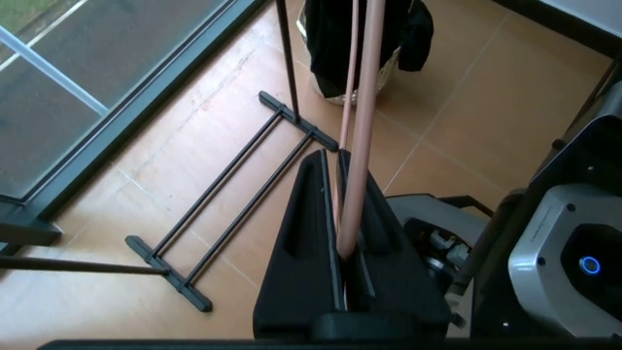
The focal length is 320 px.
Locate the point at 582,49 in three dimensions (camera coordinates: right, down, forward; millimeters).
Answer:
(1164, -533, 1333)

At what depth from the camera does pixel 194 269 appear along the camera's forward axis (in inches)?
42.34

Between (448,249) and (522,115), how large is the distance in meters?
0.696

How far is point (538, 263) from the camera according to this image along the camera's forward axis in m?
0.273

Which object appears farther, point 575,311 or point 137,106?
point 137,106

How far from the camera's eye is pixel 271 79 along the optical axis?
51.96 inches

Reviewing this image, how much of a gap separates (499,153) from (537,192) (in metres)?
1.017

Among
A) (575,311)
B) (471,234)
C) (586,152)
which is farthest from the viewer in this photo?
(471,234)

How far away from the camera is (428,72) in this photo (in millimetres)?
1320

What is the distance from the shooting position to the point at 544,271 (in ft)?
0.882

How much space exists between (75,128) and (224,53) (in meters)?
0.641

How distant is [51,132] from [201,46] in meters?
0.633

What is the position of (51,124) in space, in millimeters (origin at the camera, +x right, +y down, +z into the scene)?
(-872, -167, 1055)

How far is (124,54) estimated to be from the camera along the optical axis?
1131 mm

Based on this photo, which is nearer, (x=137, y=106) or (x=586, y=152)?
(x=586, y=152)

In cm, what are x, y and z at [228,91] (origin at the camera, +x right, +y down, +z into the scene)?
(-33.1, -34.2, 130.5)

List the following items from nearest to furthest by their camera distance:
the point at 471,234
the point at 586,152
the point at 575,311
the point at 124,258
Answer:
the point at 575,311
the point at 586,152
the point at 471,234
the point at 124,258

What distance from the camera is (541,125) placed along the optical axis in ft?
4.059

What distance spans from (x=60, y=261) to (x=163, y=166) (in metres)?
0.614

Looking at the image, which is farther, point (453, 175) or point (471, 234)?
point (453, 175)

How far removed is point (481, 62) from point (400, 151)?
0.549m

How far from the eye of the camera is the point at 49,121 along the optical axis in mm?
1040

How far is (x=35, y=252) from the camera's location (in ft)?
3.690
